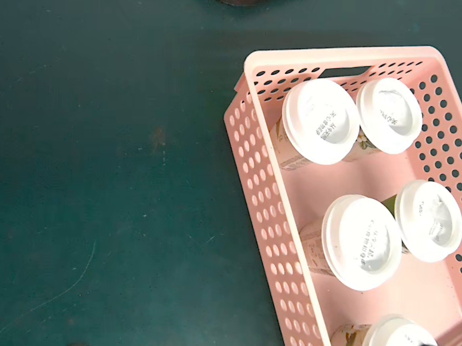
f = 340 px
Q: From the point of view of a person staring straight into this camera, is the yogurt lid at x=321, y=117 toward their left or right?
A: left
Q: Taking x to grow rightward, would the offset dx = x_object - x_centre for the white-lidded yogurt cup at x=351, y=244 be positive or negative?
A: positive
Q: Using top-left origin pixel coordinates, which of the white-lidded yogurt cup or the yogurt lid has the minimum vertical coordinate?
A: the yogurt lid
